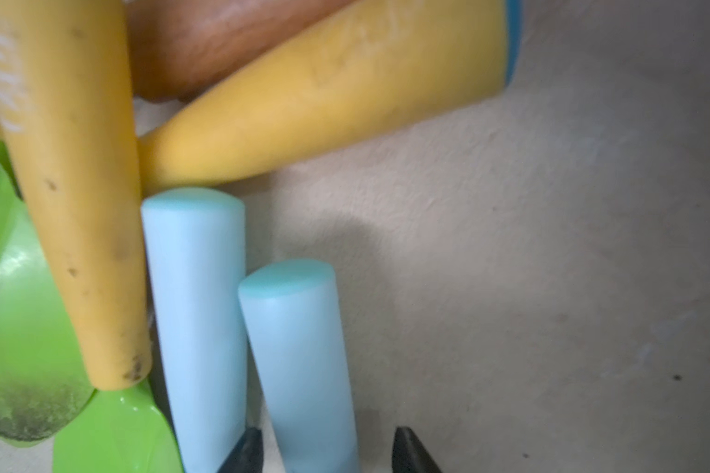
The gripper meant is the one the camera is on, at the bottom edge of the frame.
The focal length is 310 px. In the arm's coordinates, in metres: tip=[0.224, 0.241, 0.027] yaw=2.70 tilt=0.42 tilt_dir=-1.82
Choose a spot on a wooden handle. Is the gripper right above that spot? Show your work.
Wooden handle: at (195, 41)
Where the gripper would land: (329, 454)
Gap right in the image ≈ -0.032 m
Gap up in the image ≈ 0.105 m
Image right, in the arm's axes = (cos(yaw), sin(yaw)) = (cos(2.70), sin(2.70)) = (-0.904, 0.427)
Image up, in the arm's axes = (-sin(yaw), cos(yaw)) = (-0.427, -0.904)
Move = gap right × image right + gap up × image up = -0.032 × (-0.904, 0.427) + 0.105 × (-0.427, -0.904) = (-0.016, -0.109) m
Target = tip + move = (0.224, 0.241) + (-0.016, -0.109) = (0.208, 0.132) m
Length of the move = √((-0.016)² + (-0.109)²) = 0.110 m
Lined up (within 0.02 m)? 0.110 ≥ 0.02, so no
